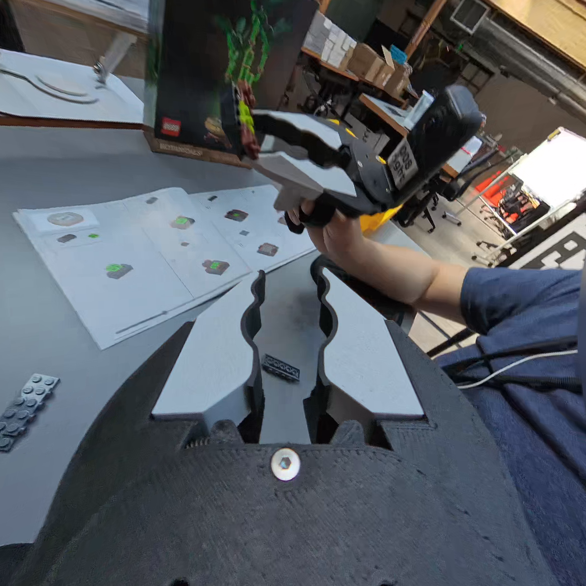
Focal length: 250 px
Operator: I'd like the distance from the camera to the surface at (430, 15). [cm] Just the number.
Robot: 492.6
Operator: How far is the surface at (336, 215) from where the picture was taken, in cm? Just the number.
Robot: 24.2
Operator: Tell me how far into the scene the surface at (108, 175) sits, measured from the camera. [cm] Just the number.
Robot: 33.2
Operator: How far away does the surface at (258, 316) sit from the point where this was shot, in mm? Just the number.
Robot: 112
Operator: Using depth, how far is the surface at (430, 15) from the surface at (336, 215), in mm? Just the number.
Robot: 7707
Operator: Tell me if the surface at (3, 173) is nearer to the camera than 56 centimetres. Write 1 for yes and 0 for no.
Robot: 1
